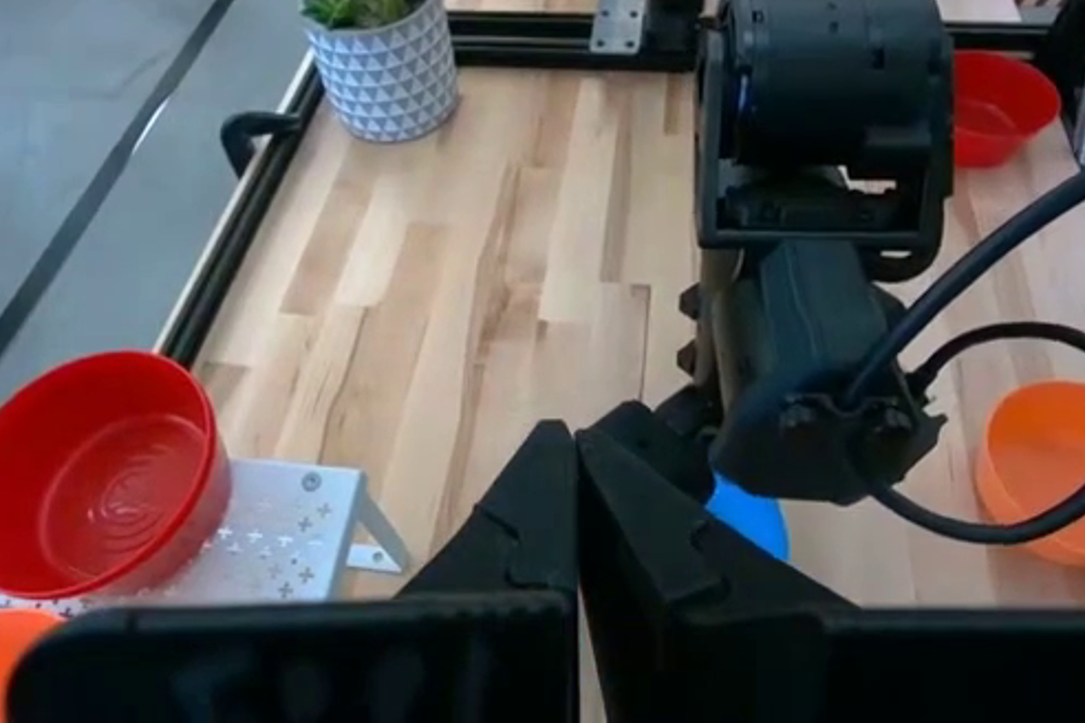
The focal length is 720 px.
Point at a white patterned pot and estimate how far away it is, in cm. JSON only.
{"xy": [384, 65], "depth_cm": 63.8}
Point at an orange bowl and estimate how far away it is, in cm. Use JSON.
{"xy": [1050, 428], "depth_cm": 47.4}
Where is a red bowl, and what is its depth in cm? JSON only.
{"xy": [91, 490], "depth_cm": 36.4}
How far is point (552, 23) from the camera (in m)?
0.79
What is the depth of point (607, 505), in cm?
8.0
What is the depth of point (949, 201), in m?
0.61
